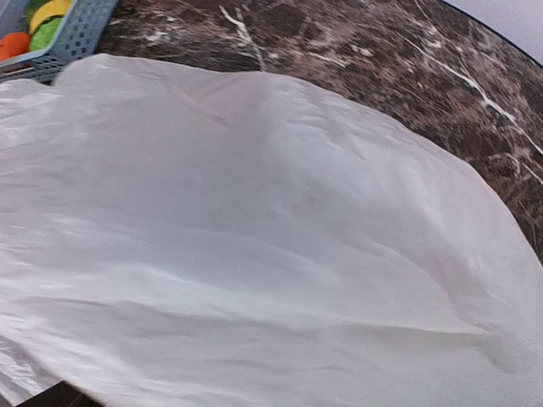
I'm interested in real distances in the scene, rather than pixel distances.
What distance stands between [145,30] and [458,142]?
1.361 feet

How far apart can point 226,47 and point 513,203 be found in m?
0.392

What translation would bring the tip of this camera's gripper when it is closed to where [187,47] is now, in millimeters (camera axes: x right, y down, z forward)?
(-92, -241, 215)

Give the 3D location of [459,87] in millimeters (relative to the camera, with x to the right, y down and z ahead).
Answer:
(241, -143, 282)

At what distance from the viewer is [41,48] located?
0.253 meters

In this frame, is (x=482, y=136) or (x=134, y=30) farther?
(x=134, y=30)

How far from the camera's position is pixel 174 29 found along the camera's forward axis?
0.315 metres

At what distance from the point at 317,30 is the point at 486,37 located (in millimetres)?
267

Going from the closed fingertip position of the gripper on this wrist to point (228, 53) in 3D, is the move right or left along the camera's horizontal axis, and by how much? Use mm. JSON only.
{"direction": "left", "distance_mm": 41}

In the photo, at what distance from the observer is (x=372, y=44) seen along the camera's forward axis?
0.296 m

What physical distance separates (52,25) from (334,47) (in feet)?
1.161

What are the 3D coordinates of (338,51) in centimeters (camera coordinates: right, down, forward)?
(8.7, -17.6, 29.6)

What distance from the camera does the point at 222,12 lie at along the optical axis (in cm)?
31.4

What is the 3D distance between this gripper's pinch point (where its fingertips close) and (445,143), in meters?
0.294

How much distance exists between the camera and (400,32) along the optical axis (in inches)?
11.68

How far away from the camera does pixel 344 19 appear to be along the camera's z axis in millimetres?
303

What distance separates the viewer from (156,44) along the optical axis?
0.313 meters

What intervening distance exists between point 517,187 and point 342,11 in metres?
0.311

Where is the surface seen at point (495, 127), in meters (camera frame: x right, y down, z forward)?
(0.287, -0.095, 0.273)

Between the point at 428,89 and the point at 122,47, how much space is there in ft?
1.277

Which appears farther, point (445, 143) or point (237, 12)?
point (237, 12)

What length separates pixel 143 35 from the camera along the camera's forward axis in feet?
1.043

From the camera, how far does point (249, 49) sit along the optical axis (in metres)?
0.303
